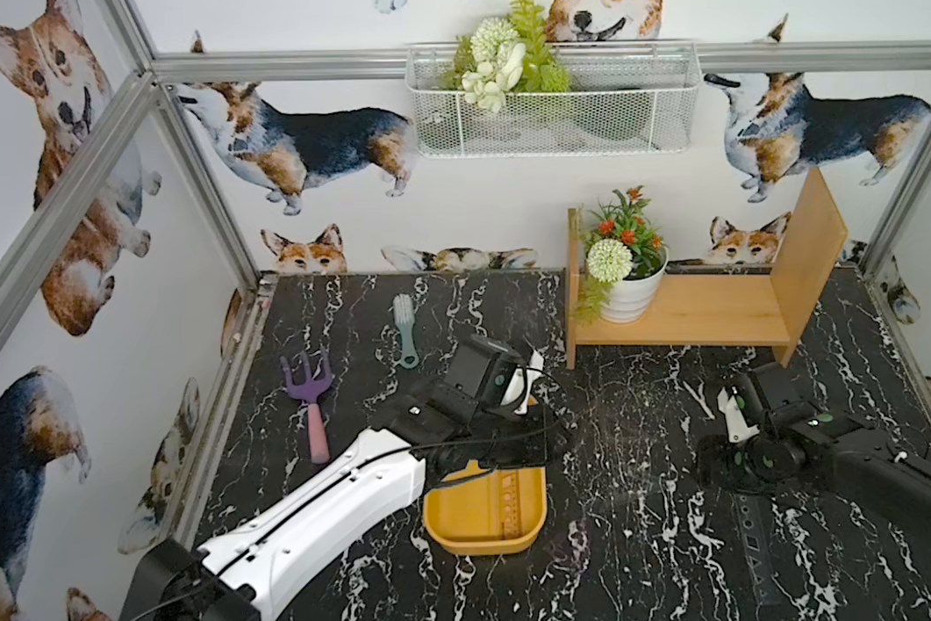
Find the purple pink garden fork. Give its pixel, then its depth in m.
(311, 385), 1.081 m
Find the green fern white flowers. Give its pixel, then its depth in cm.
(502, 58), 80.3 cm
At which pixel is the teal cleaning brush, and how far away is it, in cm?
(404, 306), 118.0 cm
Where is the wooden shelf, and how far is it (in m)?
(691, 309), 1.079 m
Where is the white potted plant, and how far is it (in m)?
(631, 297), 0.988 m
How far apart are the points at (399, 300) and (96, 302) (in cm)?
47.3
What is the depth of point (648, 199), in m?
0.972
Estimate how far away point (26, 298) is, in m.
0.674
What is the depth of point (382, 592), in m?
0.870
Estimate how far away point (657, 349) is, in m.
1.117
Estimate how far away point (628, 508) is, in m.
0.937
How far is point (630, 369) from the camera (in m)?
1.101
